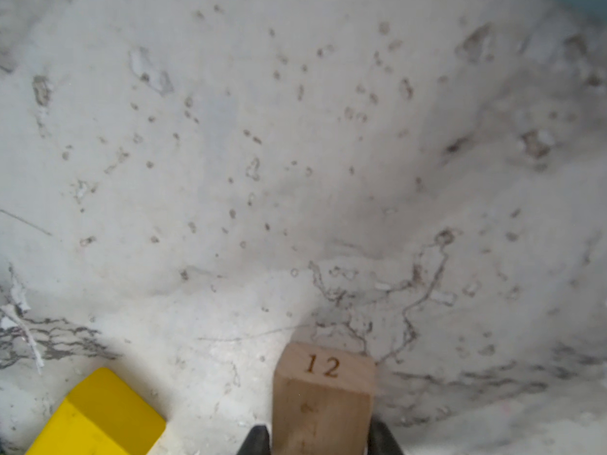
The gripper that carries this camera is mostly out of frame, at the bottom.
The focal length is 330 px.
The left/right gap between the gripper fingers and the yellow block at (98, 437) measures 0.066 m to the left.
